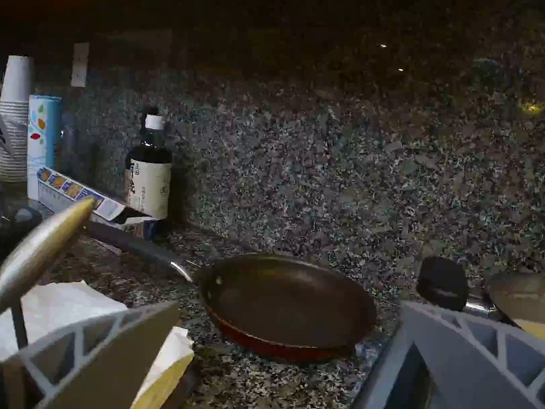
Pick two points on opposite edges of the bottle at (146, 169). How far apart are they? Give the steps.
Real size ≈ 7.5 cm
Edges: (126, 168), (170, 172)
Apparent size = √((170 − 126)² + (172 − 168)²) = 44 px
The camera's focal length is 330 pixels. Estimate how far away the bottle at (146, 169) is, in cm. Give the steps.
Depth = focal length × real size ÷ apparent size = 330 × 7.5 ÷ 44 = 56.2 cm
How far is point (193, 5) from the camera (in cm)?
57.0
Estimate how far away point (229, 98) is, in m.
0.563
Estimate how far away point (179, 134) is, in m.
0.631
